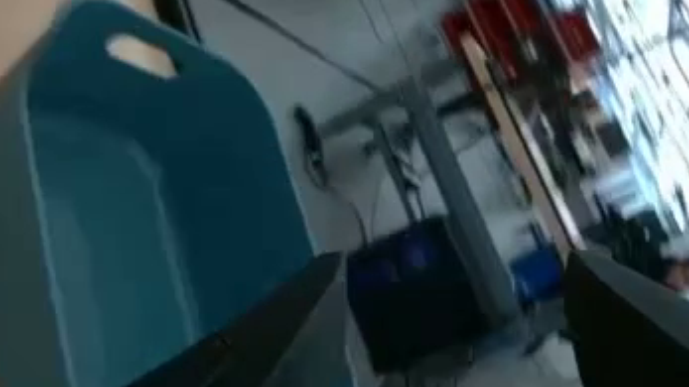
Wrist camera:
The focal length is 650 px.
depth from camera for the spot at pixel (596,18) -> 3.703 m.
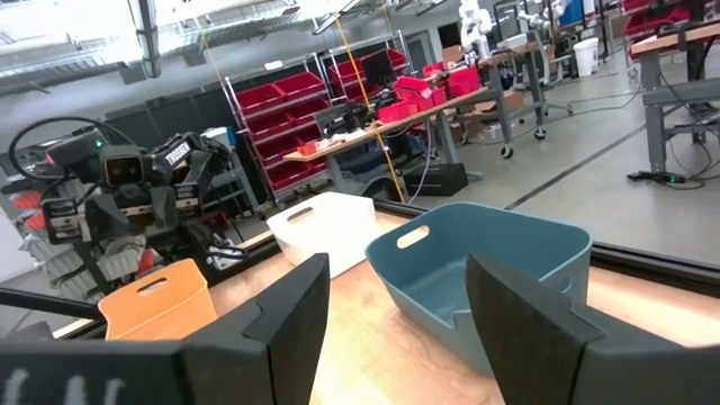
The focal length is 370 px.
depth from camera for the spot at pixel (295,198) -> 4.134 m.
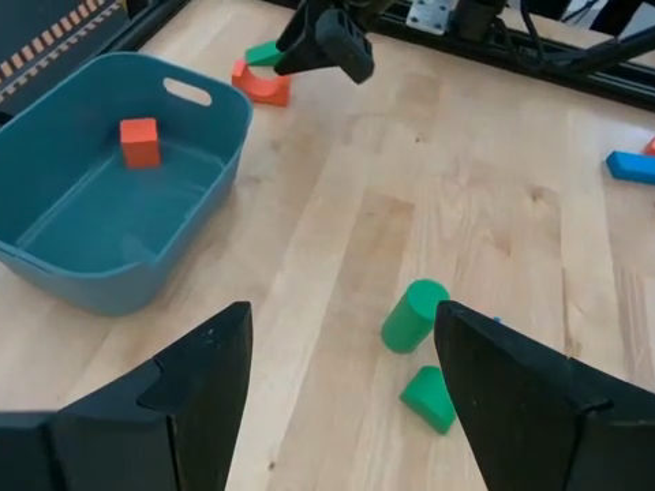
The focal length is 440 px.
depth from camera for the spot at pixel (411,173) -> 0.442 m.
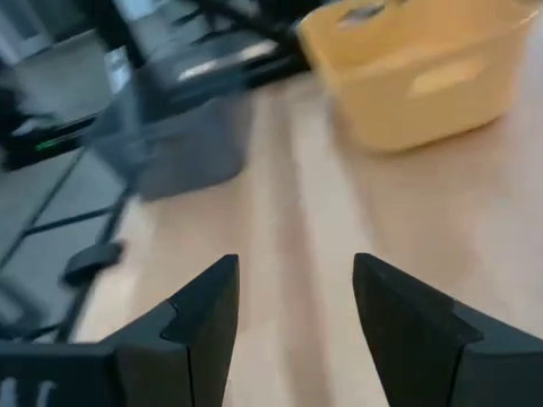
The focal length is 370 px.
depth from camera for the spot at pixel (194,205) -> 0.342 m.
